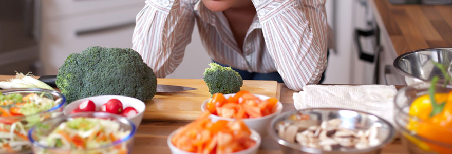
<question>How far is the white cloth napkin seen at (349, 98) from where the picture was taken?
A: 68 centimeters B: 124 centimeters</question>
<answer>B</answer>
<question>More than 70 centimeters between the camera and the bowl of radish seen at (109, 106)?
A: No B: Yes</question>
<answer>B</answer>
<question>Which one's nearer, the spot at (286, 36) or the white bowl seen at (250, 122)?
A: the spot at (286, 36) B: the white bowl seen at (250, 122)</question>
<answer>B</answer>
